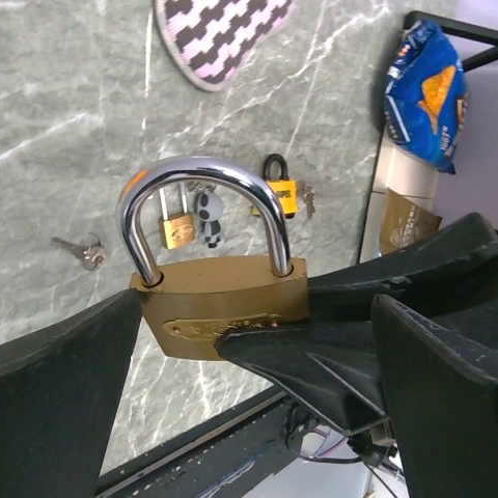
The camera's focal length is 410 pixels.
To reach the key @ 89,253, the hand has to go left.
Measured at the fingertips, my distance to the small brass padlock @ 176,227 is 217 mm.
